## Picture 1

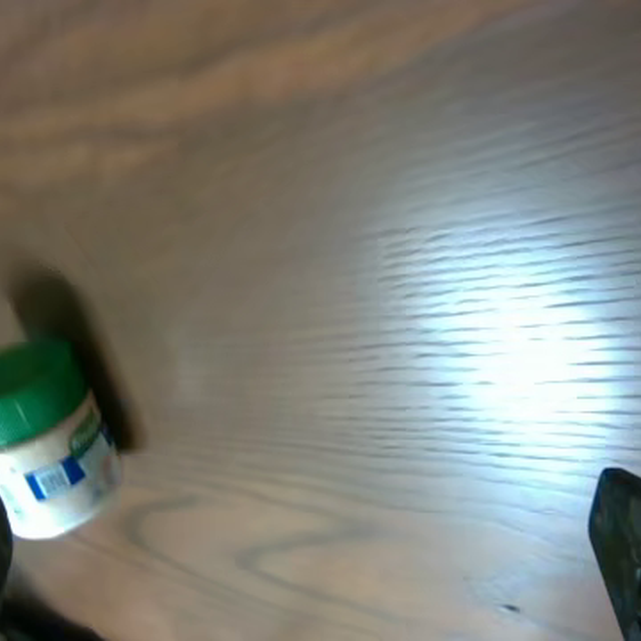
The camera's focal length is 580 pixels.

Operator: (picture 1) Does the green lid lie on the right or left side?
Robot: left
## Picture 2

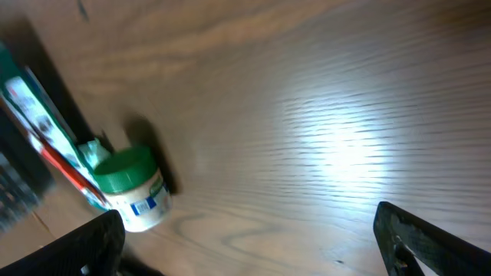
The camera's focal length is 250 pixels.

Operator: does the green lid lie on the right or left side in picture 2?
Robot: left
